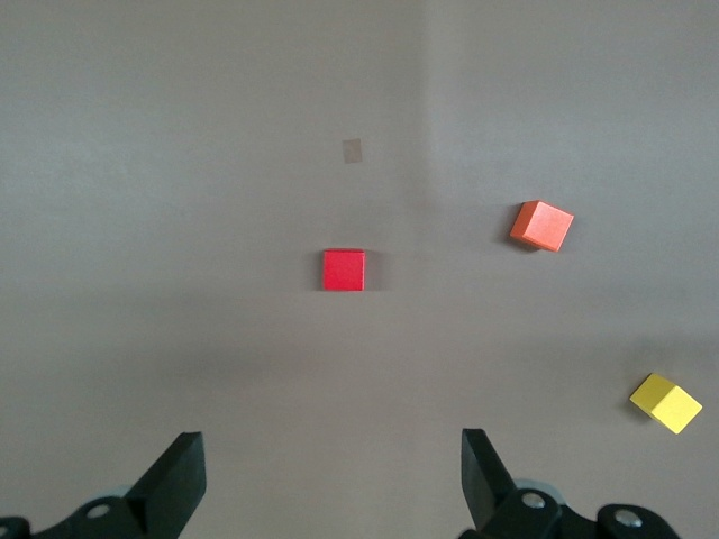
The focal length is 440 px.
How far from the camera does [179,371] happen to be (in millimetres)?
591

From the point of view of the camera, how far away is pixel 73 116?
1.792 ft

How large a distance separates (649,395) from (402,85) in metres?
0.525

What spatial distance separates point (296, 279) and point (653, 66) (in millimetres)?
535

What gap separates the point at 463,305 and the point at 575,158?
0.241 metres

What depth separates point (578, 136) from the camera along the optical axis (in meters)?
0.561

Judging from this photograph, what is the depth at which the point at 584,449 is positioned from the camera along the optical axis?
616 mm

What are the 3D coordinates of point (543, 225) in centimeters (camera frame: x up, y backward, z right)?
(6.0, -52.8, 21.9)

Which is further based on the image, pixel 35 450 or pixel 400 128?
pixel 35 450

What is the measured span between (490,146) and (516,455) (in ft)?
1.409

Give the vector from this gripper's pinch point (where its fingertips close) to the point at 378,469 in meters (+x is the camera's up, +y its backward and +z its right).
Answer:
(-0.215, -0.450, 0.031)

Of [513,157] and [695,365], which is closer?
[513,157]

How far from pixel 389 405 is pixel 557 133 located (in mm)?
426

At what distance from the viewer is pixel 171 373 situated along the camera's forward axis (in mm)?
591

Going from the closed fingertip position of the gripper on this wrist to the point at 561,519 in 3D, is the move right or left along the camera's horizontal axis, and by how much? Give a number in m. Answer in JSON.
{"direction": "right", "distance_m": 0.056}

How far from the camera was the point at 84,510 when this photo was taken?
0.102 metres

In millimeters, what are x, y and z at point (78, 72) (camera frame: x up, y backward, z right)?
(253, -540, -357)

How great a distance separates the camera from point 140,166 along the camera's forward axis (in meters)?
0.555

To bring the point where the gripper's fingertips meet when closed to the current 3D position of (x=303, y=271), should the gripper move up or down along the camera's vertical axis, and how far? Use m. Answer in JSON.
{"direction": "up", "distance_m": 0.067}

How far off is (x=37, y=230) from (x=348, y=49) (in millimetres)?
466

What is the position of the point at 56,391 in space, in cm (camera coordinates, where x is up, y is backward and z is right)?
(-16.0, -59.1, -42.0)

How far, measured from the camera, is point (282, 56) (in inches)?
21.31

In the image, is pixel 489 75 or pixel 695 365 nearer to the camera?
pixel 489 75

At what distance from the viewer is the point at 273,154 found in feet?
1.825

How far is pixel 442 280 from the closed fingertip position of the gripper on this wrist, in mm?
437
